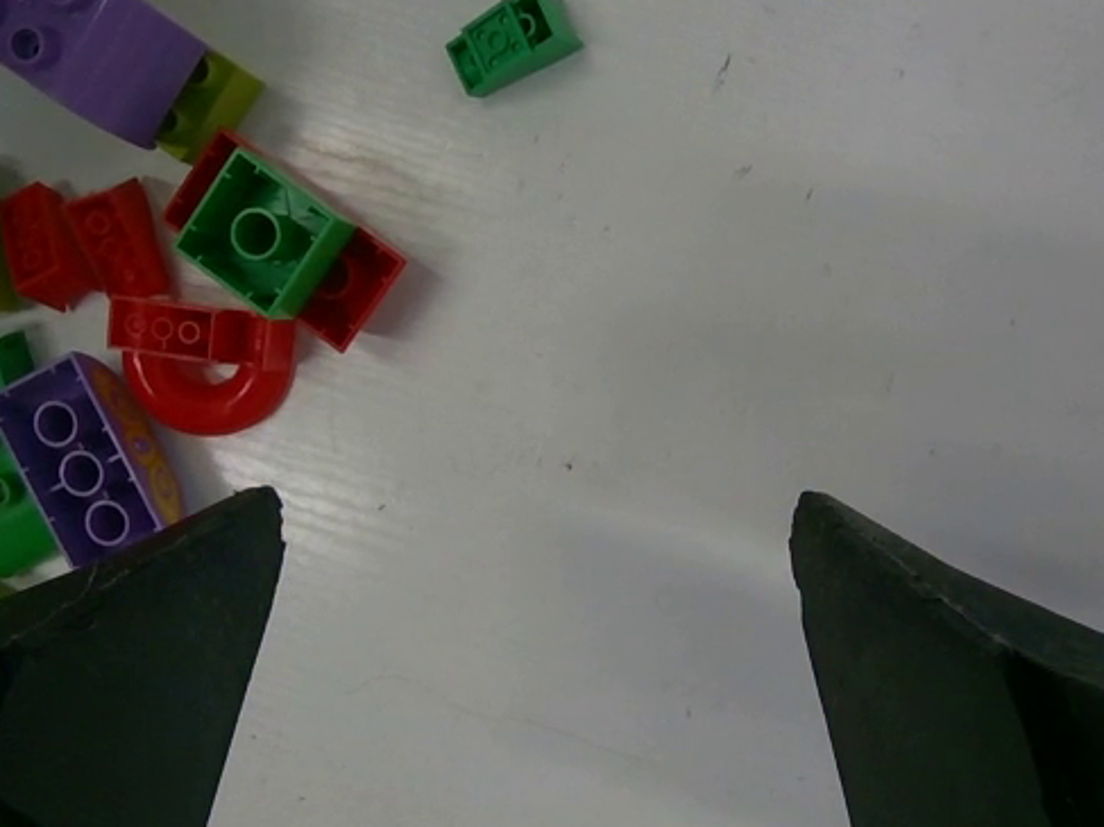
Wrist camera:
### Which is the smaller object in reality, the small green brick seen at <524, 37> or the purple brick seen at <35, 7>?
small green brick

### The purple brick seen at <35, 7> is where the small green brick seen at <524, 37> has to end up. Which way does it move, left or right?
left

